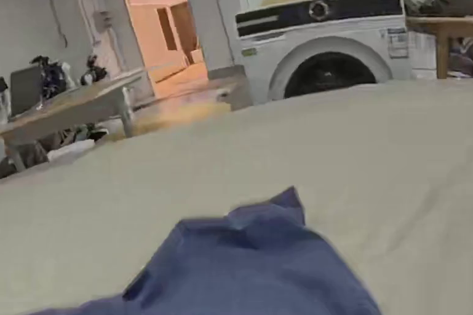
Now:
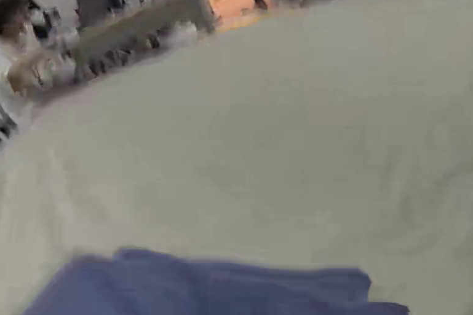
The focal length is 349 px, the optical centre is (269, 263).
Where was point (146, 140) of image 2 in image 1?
[21, 287]
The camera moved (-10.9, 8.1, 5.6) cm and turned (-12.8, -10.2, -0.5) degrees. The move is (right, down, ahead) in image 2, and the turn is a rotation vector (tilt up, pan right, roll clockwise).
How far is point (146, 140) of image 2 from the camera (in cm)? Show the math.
Same point in image 1: (21, 287)
Lens distortion: too large to triangulate
Estimated depth ≈ 38.3 cm
